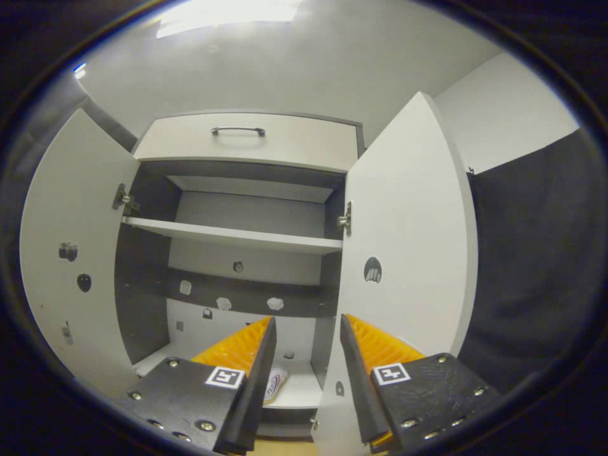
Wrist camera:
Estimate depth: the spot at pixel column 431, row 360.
~6.0 centimeters.
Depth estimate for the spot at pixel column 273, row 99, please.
~137.9 centimeters.
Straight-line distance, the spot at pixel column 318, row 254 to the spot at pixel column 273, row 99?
~156.4 centimeters.
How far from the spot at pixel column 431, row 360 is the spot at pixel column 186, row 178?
~61.0 centimeters.
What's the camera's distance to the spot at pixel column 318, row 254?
~62.9 centimeters.
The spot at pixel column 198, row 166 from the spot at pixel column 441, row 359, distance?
~48.5 centimeters.
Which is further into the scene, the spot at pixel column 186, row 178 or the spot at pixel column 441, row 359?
The spot at pixel column 186, row 178.
